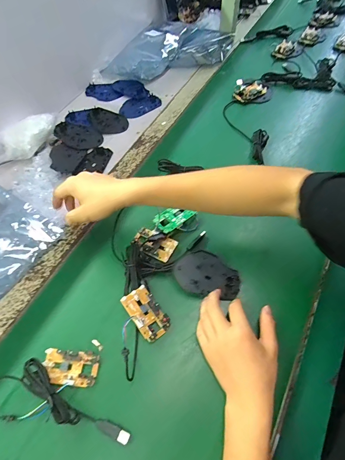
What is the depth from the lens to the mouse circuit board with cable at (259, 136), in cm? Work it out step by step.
Opposite edges: (258, 80), (257, 164)
Actual size across the line of sight ~ 20.2 cm
Size in the image = sqrt((258 - 257)**2 + (164 - 80)**2) = 84 px
Focal length ~ 280 px
Distance = focal length * actual size / size in the image = 280 * 20.2 / 84 = 67.3 cm
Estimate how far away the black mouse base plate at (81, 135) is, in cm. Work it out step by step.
Opposite edges: (53, 131), (102, 143)
Actual size across the line of sight ~ 11.6 cm
Size in the image = sqrt((102 - 53)**2 + (143 - 131)**2) = 50 px
Distance = focal length * actual size / size in the image = 280 * 11.6 / 50 = 65.0 cm
